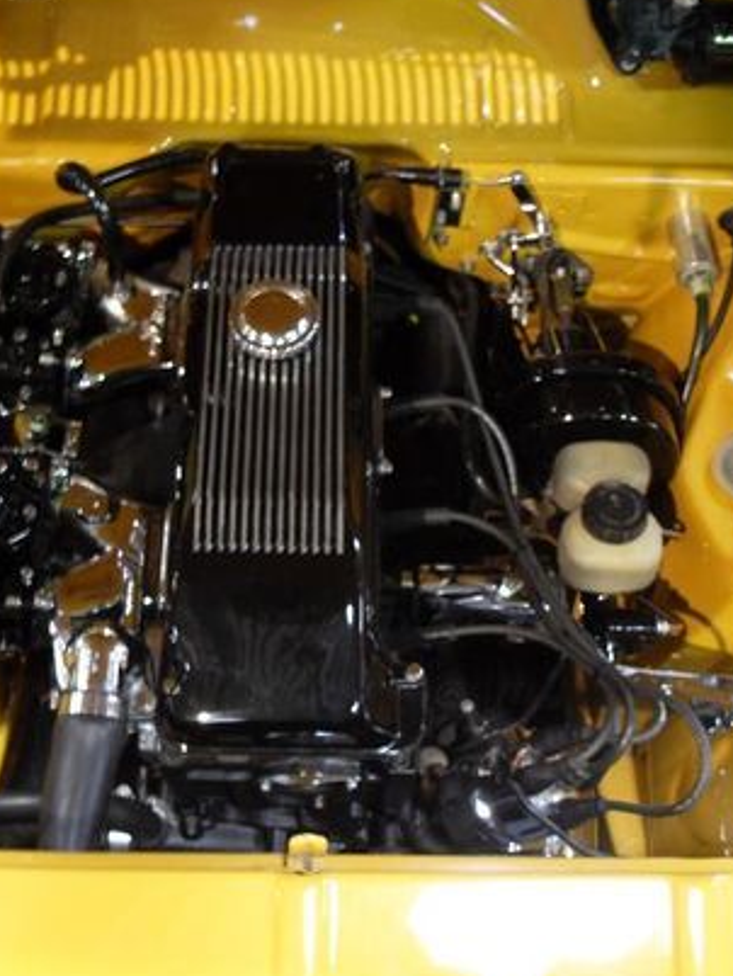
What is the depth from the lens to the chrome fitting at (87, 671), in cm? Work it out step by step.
Opposite edges: (96, 623), (96, 717)
True size parallel to the image plane ≈ 6.3 cm
Apparent size = 717 − 623 = 94 px
Focal length ≈ 1260 px
Distance = focal length × true size ÷ apparent size = 1260 × 6.3 ÷ 94 = 84.4 cm
